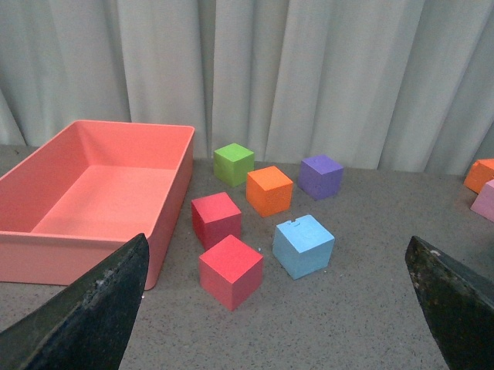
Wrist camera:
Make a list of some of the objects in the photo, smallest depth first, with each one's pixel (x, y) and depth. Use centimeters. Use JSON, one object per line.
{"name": "red cube", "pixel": [230, 270], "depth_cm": 37.2}
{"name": "light blue cube", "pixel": [302, 246], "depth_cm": 41.5}
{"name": "red cube", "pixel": [216, 216], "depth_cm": 45.2}
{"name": "orange cube", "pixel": [268, 190], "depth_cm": 52.2}
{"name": "purple cube", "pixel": [320, 176], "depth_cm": 57.5}
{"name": "pink cube", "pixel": [483, 205], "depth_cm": 59.2}
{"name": "green cube", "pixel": [232, 162], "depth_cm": 59.4}
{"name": "pink plastic bin", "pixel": [96, 186], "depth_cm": 60.3}
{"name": "orange cube", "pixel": [482, 172], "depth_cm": 64.6}

